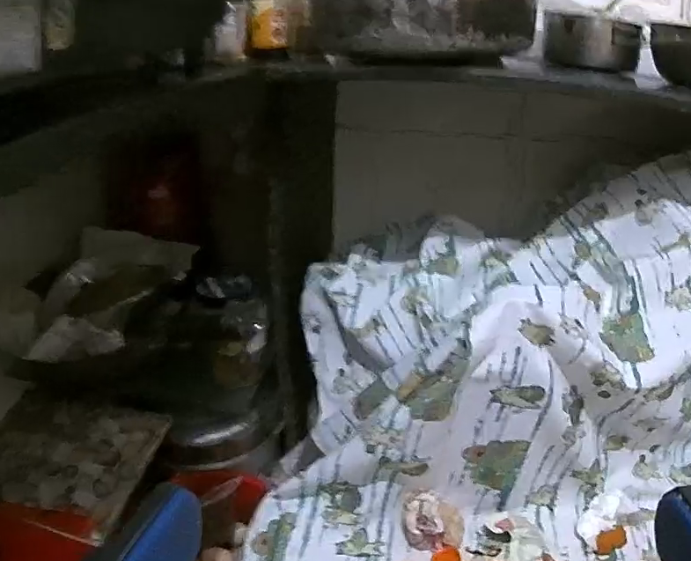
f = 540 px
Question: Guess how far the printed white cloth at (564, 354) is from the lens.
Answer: approx. 47.8 centimeters

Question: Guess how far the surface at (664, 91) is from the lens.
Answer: approx. 51.0 centimeters

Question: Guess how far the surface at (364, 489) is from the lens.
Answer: approx. 54.6 centimeters

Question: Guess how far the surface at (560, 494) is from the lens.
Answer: approx. 55.5 centimeters

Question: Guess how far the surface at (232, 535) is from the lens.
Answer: approx. 69.4 centimeters

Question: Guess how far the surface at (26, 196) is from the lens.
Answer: approx. 75.4 centimeters

